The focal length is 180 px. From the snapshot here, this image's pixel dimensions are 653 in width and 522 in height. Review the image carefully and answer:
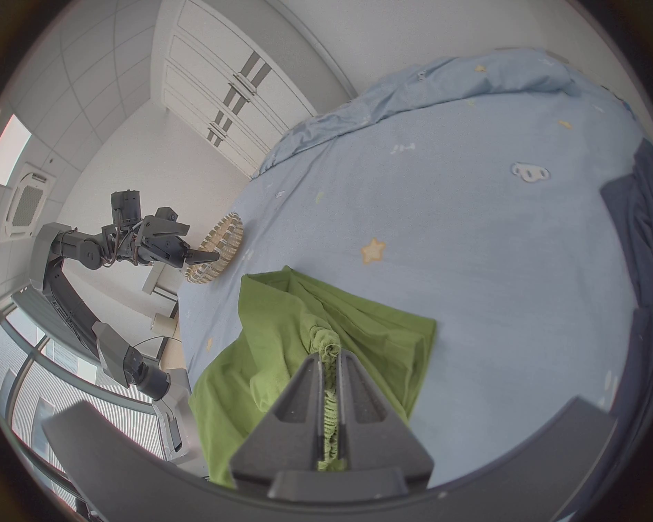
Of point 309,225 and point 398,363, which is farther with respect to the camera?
point 309,225

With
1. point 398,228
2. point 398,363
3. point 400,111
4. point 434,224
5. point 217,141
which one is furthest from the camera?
point 217,141

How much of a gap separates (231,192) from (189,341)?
2416 mm

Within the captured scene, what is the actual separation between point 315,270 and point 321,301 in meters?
0.069

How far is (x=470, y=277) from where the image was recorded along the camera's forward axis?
0.138 meters

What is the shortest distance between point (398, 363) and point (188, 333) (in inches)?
25.47

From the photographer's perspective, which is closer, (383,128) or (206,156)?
(383,128)

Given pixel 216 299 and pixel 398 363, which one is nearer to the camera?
pixel 398 363

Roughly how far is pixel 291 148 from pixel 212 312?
78.8 centimetres

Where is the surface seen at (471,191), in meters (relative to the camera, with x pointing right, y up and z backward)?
(0.179, 0.085, -0.174)

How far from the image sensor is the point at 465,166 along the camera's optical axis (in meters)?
0.197

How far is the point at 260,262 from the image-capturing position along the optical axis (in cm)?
39.1

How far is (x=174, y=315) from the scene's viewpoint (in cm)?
264.6

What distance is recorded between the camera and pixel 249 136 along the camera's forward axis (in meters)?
1.483

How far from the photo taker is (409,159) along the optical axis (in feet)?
0.900

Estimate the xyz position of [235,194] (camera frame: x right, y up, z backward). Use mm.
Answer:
(-1309, 964, -2309)

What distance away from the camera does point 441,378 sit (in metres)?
0.112

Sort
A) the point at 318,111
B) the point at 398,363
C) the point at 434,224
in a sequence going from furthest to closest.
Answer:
the point at 318,111 → the point at 434,224 → the point at 398,363

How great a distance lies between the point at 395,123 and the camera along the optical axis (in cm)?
38.1

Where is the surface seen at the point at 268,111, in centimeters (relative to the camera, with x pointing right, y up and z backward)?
(-46.1, 119.9, -113.7)

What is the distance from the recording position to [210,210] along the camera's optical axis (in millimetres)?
2267

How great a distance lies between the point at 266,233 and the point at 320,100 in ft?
4.068

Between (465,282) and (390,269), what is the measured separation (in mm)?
80
